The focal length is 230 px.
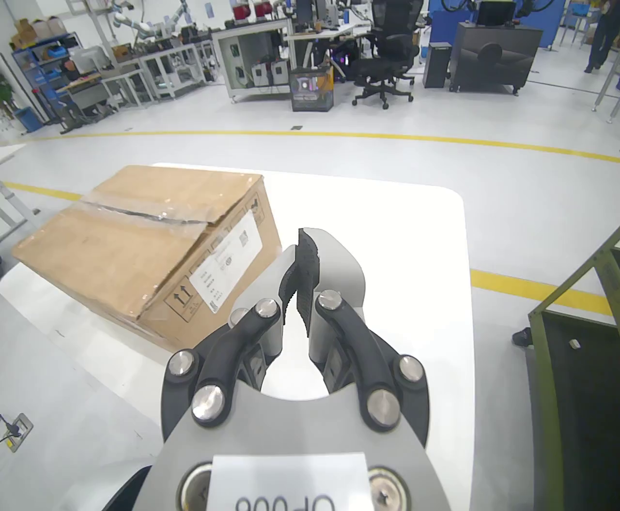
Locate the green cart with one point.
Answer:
(572, 386)

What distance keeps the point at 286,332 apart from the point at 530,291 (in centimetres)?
119.5

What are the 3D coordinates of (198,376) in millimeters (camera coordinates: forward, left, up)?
(70, 31, -38)

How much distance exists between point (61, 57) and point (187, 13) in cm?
232.9

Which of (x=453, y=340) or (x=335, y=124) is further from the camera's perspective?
(x=335, y=124)

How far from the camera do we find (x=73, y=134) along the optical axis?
3.497 m

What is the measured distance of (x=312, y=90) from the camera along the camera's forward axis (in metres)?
2.598

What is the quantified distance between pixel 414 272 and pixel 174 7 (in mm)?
6700

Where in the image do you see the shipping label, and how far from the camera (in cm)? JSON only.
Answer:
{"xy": [226, 262], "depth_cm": 30.1}

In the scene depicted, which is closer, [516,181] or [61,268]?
[61,268]

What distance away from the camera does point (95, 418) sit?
83.0cm

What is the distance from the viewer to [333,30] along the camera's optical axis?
258.7 centimetres

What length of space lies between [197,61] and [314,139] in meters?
3.715

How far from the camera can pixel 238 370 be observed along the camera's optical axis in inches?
2.70

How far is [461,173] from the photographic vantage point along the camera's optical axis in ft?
5.147

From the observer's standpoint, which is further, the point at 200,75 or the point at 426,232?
the point at 200,75

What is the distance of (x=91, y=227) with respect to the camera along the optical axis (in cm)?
30.0

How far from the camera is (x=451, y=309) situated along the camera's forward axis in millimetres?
329

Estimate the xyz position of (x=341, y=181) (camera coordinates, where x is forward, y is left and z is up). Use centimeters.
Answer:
(58.2, -10.5, 17.4)
